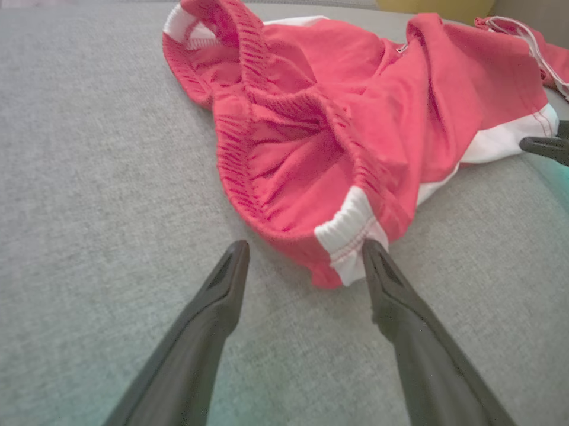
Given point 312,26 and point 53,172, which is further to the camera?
point 312,26

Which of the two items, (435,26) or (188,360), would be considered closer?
(188,360)

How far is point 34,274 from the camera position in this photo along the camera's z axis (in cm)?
10.5

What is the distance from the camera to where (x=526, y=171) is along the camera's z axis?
0.200 m

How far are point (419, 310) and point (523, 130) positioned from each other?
0.228 metres

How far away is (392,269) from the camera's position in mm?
86

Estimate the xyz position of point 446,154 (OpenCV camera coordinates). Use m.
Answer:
(0.086, -0.031, 0.150)

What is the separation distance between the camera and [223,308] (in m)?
0.077

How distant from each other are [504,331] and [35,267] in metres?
0.201

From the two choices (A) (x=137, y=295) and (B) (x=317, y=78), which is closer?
(A) (x=137, y=295)

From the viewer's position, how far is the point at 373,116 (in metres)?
0.140

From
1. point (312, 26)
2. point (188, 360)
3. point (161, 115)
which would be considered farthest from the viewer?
point (312, 26)

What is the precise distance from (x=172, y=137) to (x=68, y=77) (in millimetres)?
81

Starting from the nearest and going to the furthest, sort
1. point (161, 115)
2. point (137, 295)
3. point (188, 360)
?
point (188, 360) < point (137, 295) < point (161, 115)

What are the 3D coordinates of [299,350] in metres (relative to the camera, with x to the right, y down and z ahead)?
(0.005, 0.052, 0.106)

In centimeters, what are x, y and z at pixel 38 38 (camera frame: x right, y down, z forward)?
(-16.5, -11.8, 20.1)

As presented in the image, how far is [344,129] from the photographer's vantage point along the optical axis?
110mm

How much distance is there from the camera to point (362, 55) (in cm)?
20.7

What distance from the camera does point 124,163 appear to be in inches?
5.50

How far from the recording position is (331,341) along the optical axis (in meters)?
0.110

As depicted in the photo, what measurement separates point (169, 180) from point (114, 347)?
0.072 metres

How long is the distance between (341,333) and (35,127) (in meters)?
0.172
